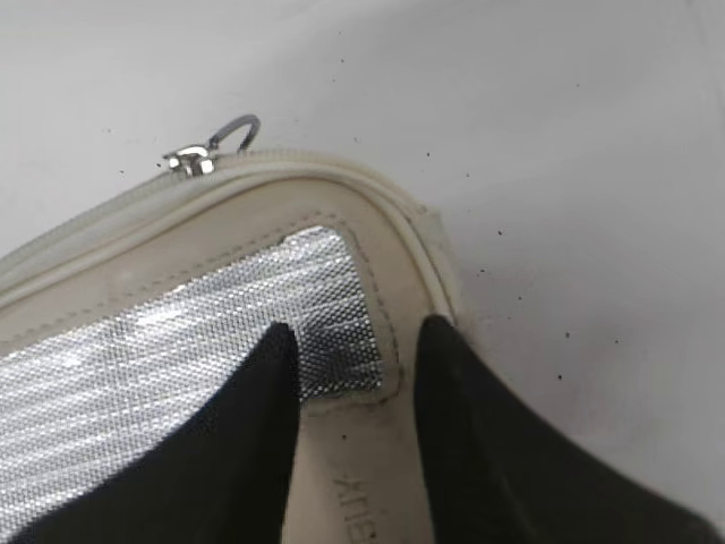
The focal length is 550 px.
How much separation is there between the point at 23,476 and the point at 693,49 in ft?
1.060

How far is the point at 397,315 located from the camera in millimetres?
130

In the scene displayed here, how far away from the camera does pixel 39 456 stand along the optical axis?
14.6 cm

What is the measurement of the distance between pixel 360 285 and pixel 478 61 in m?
0.197

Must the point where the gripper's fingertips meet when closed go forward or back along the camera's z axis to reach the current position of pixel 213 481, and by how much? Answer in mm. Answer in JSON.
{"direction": "back", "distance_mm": 55}

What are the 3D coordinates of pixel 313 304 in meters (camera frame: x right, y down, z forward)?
(-0.013, 0.013, 0.135)

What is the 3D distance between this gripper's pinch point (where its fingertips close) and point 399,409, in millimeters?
16

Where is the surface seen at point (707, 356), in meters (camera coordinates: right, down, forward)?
(0.157, 0.048, 0.258)

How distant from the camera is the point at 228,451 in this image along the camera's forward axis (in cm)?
7.3

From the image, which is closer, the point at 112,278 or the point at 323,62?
the point at 112,278

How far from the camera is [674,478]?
0.822 ft

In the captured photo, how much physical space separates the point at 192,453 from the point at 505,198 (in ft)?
0.757

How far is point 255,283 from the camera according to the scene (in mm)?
138

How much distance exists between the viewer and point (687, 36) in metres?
0.276

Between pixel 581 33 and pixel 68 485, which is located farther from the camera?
pixel 581 33

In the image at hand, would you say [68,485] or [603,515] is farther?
[68,485]

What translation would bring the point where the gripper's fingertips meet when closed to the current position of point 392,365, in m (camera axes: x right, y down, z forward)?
(0.008, 0.001, 0.009)

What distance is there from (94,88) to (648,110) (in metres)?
0.292

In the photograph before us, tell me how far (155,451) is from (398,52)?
259mm

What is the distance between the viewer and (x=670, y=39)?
0.909 ft

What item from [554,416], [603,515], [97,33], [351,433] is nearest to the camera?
[603,515]

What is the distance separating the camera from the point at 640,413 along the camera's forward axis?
0.847 feet

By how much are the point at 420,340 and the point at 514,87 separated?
210mm

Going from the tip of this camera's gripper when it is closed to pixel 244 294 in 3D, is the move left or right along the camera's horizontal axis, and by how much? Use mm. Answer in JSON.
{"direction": "left", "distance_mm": 29}

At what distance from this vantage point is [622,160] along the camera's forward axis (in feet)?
0.895

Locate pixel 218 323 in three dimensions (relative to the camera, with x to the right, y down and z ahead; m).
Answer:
(-0.037, 0.018, 0.140)

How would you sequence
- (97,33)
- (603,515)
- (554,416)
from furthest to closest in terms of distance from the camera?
1. (97,33)
2. (554,416)
3. (603,515)
